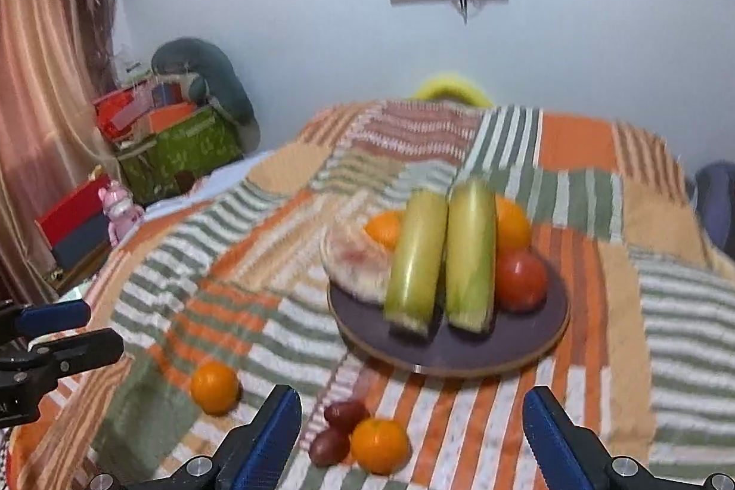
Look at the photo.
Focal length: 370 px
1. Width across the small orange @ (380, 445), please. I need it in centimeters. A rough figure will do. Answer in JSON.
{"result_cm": 4}
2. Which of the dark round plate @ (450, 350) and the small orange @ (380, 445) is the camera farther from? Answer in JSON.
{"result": "dark round plate"}
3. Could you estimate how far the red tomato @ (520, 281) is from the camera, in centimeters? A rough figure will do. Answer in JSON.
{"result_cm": 26}
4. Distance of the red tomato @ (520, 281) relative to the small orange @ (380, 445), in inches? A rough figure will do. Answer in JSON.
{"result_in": 6}
